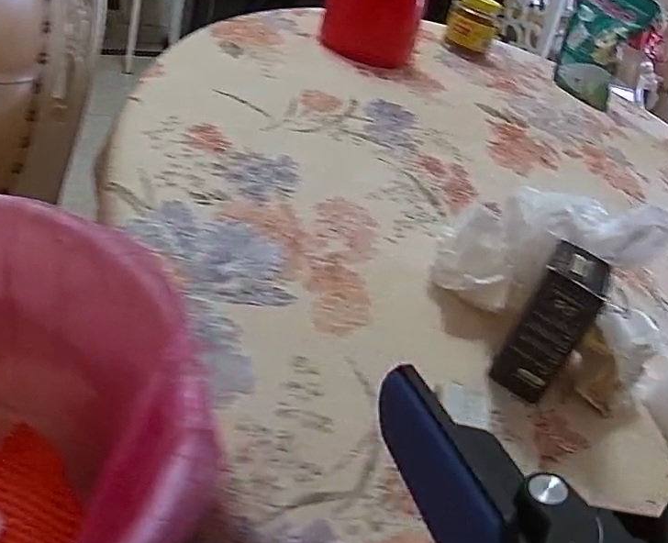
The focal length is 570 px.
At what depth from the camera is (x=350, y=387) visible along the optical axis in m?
0.295

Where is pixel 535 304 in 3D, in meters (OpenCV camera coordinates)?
(0.111, 0.019, 0.296)

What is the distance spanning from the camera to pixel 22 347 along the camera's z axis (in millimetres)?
313

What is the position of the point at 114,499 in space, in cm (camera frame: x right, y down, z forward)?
(-7.9, 9.0, 19.4)

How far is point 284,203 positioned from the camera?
0.409 m

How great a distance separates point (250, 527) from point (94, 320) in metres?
0.137

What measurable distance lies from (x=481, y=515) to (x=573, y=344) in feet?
0.791

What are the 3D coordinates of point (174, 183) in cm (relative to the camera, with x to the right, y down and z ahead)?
(-11.2, -6.2, 38.6)

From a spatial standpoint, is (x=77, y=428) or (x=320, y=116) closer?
(x=77, y=428)

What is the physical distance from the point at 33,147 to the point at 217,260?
0.303 meters

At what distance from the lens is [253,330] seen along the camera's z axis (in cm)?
30.4

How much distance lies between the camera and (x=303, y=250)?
0.372 meters

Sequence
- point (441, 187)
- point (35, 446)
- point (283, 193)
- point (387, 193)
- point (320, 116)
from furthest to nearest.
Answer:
point (320, 116) → point (441, 187) → point (387, 193) → point (283, 193) → point (35, 446)

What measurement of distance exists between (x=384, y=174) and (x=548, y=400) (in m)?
0.244

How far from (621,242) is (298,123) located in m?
0.328

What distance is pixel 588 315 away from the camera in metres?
0.282

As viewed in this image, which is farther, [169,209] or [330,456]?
[169,209]

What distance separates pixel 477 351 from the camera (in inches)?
13.73

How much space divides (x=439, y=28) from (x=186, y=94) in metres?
0.717

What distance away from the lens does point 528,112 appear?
2.580 feet

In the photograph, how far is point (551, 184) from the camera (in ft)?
1.974

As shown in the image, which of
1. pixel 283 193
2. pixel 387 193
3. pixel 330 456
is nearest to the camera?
pixel 330 456

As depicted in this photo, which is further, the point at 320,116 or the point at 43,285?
the point at 320,116
